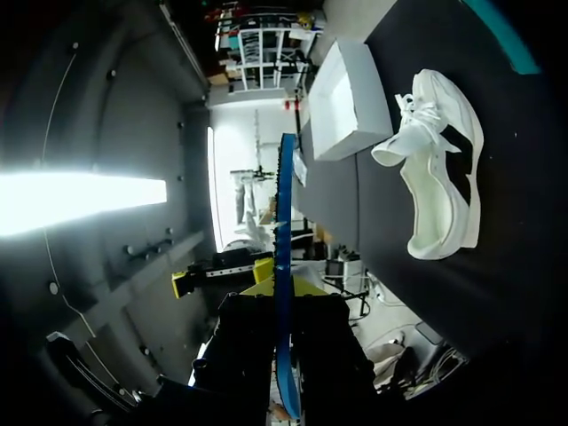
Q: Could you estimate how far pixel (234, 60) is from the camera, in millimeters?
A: Approximately 2987 millimeters.
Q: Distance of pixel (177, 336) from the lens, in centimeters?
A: Approximately 289.8 centimeters.
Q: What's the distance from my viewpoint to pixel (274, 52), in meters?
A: Approximately 3.043 meters.
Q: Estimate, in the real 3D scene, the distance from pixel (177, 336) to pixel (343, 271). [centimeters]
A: Approximately 378.4 centimeters.
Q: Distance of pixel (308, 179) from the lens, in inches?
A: Approximately 52.4 inches.
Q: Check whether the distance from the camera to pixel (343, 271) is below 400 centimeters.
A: Yes.
